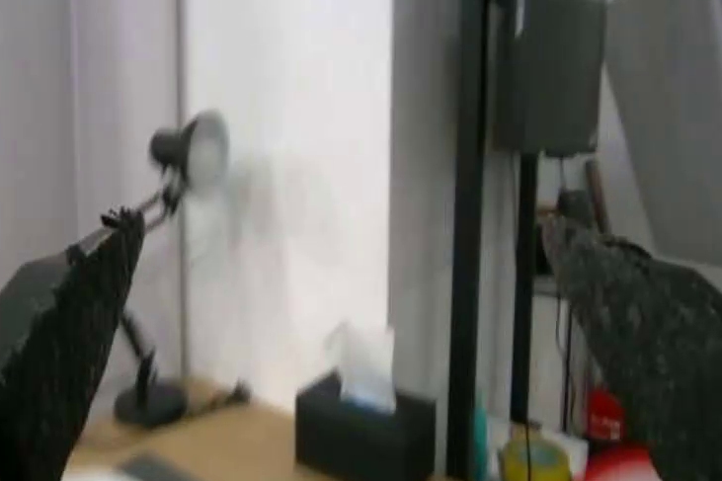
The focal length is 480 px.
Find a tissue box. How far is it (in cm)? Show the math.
Pixel: (378, 451)
Endpoints: (295, 421), (432, 459)
Apparent size = √((432 - 295)² + (459 - 421)²) = 142 px
Actual size ≈ 22.8 cm
Distance from the camera = focal length · actual size / apparent size = 480 · 22.8 / 142 = 77.1 cm
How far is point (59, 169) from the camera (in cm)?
122.3
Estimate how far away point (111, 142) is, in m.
1.24
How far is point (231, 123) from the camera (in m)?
1.04
